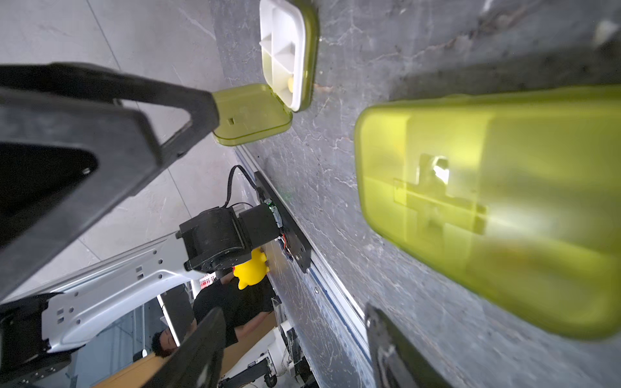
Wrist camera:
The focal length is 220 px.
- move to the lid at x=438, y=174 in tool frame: 5.1 centimeters to the right; 5.8 centimeters up; 1.4 centimeters forward
